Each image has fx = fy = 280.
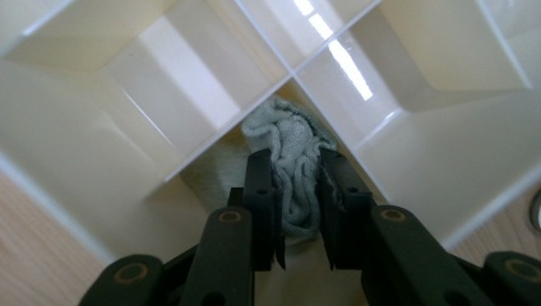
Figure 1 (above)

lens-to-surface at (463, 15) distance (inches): 3.9
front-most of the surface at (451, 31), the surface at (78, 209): surface at (78, 209)
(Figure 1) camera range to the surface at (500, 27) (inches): 5.5
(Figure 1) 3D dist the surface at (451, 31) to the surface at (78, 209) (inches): 5.5
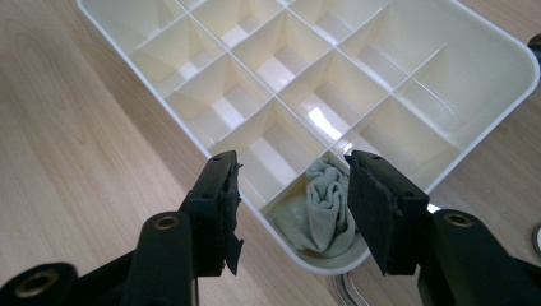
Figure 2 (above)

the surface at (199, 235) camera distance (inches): 2.9
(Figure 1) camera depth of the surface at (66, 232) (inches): 5.5
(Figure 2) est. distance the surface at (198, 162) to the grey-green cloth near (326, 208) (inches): 5.0
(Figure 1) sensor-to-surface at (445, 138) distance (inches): 4.5
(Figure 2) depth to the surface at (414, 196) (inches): 2.7
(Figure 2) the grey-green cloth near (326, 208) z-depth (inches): 7.0
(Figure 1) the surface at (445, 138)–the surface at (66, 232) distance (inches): 7.2
